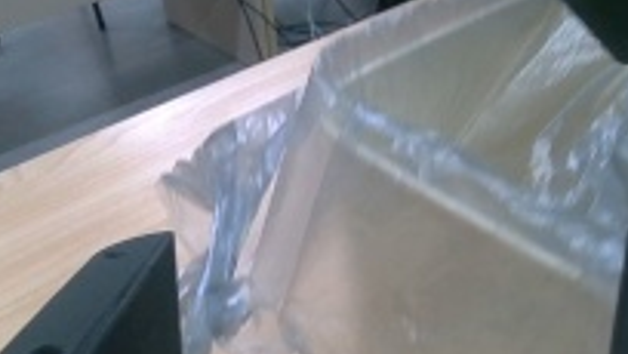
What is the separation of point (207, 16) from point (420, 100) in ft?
5.905

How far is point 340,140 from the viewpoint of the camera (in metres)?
0.157

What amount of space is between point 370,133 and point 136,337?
0.282ft

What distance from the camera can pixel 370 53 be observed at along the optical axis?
7.85 inches

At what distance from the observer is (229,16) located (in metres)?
1.834

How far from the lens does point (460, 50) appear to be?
0.222 metres

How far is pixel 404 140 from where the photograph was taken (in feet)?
0.470

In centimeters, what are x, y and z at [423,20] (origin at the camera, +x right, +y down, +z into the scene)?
(3.4, -4.8, 21.2)

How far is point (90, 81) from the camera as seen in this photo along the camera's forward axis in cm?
187.1

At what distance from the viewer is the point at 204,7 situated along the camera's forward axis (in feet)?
6.341

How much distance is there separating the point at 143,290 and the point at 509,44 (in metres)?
0.186

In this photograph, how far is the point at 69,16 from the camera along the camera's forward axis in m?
2.227

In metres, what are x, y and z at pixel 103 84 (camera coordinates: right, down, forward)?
(-0.568, -0.245, 1.845)

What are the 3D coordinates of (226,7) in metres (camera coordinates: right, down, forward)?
(-0.231, -0.444, 1.822)

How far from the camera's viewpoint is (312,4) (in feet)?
6.711
